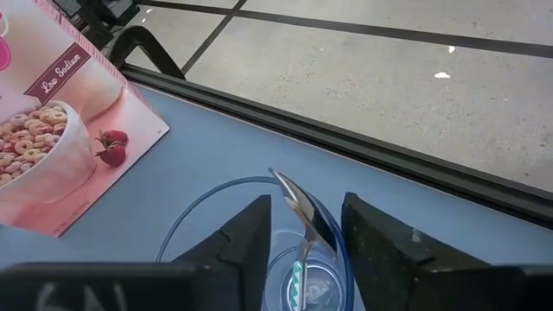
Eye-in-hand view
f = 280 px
The distance between the lens and pixel (73, 239) is 334 mm.
The distance between the lens and pixel (445, 137) is 1109 mm.
The distance between the lens and pixel (467, 180) is 230 mm.
The distance between the lens and pixel (244, 101) is 339 mm.
The distance between the lens and pixel (198, 176) is 326 mm.
The distance between the lens and pixel (100, 73) is 289 mm.
The camera is separated from pixel (24, 14) by 230 mm.
